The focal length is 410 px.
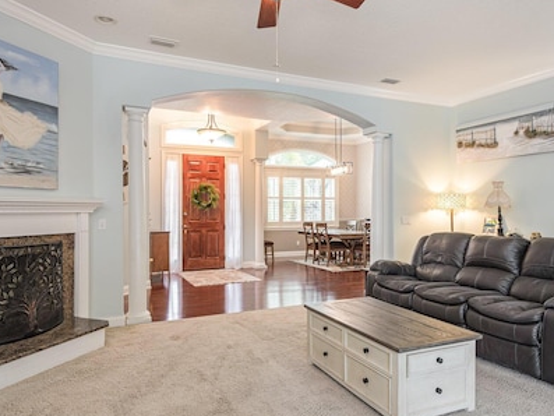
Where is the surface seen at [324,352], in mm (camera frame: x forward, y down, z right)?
(3085, 1104, 364)

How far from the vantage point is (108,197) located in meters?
4.45

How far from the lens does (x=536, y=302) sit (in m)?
3.40

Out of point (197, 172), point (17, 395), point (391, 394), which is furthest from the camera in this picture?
point (197, 172)

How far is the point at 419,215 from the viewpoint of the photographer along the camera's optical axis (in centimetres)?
625

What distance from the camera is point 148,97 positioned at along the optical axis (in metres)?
4.68

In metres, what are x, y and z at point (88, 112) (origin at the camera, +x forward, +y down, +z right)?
(4.33, -0.98, -1.95)

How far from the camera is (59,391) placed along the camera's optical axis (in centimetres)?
286

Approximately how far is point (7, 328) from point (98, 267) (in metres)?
1.14

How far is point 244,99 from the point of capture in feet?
21.0

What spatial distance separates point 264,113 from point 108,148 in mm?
3640

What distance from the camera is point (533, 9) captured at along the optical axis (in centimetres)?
352

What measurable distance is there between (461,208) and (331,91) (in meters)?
2.65

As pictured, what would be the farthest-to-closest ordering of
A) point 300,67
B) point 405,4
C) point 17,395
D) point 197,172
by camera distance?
point 197,172 > point 300,67 > point 405,4 > point 17,395

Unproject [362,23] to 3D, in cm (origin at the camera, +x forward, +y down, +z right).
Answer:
(384, -171, 79)

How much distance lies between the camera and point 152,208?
8573 millimetres

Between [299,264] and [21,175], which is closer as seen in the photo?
[21,175]

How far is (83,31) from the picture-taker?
412 cm

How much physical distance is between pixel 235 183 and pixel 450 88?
4.97 metres

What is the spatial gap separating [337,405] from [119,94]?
3.79 metres

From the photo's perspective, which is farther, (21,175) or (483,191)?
(483,191)

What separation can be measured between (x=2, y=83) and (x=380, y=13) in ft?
10.7

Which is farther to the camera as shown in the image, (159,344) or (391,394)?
(159,344)
